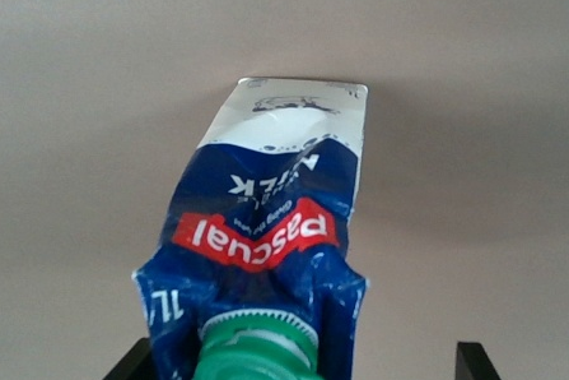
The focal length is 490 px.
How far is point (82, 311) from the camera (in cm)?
35.9
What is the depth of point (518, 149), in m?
0.292
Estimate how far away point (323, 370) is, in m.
0.123
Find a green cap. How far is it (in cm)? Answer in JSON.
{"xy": [256, 372], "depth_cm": 11.2}
